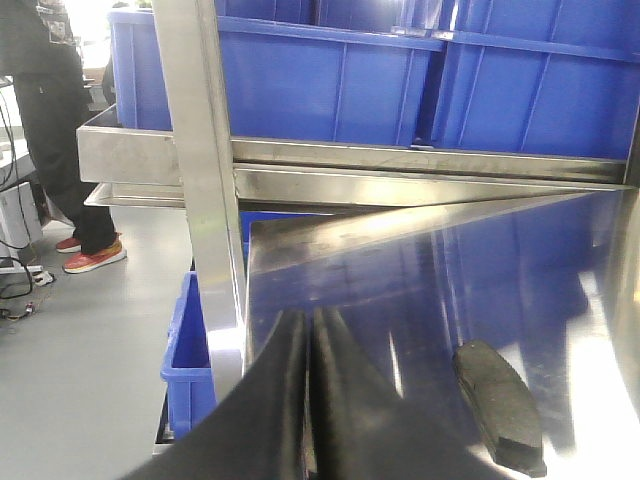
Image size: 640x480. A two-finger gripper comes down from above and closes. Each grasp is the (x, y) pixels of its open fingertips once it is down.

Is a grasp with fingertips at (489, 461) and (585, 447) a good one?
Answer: No

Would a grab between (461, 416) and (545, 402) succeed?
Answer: Yes

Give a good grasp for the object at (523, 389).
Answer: [[453, 398], [540, 394]]

